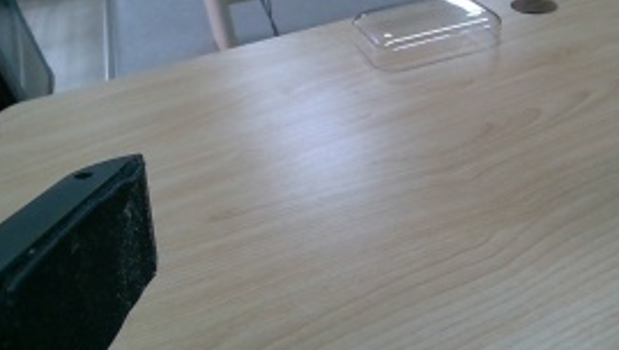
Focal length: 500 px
Query: Where along the depth axis is the surface at (245, 335), counting from the camera?
A: 27 centimetres
B: 84 centimetres
C: 149 centimetres
D: 47 centimetres
Result: A
Query: Distance of the surface at (564, 335) from the lens?
A: 23 centimetres
B: 41 centimetres
Result: A
Query: what depth is the surface at (182, 196) at
A: 36 centimetres
B: 114 centimetres
C: 20 centimetres
D: 64 centimetres
Result: A
